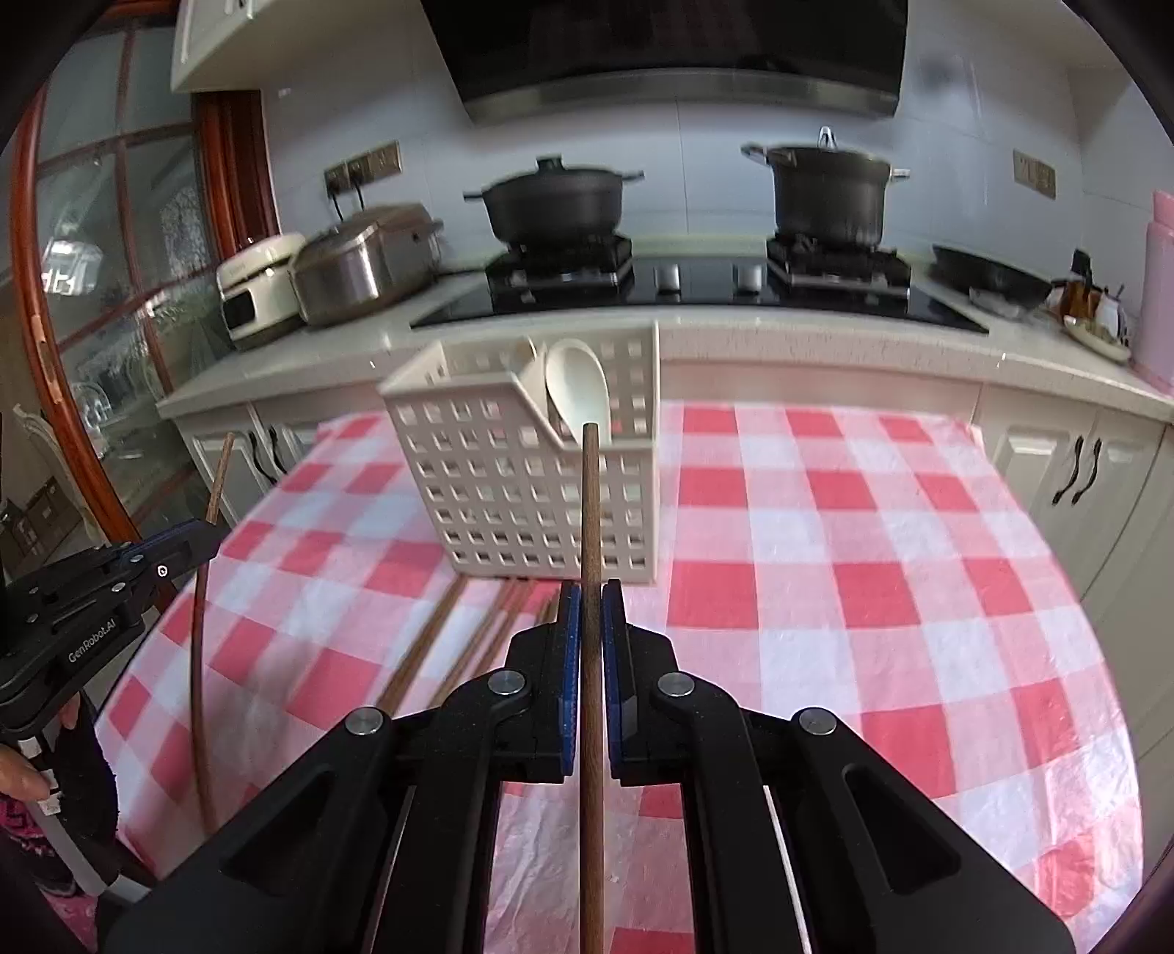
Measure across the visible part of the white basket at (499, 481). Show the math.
Actual size ≈ 15.6 cm
Opposite edges: (519, 337), (519, 576)
Size in the image = 576 − 337 = 239 px
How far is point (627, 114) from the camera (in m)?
0.738
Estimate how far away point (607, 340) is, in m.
0.272
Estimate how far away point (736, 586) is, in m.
0.277
